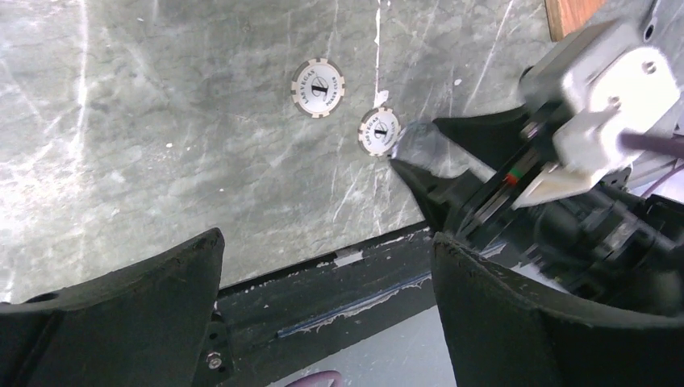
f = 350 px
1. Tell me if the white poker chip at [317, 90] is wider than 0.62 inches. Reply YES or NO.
YES
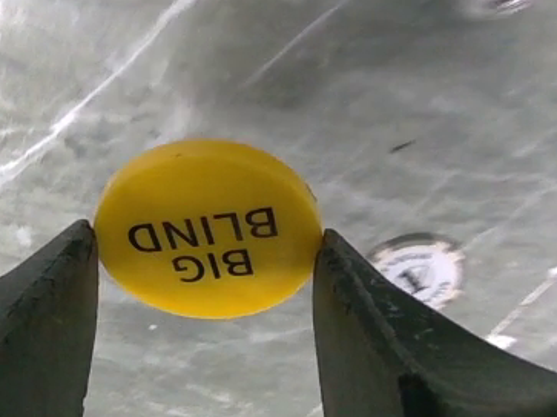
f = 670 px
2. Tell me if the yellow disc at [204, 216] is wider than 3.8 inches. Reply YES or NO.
NO
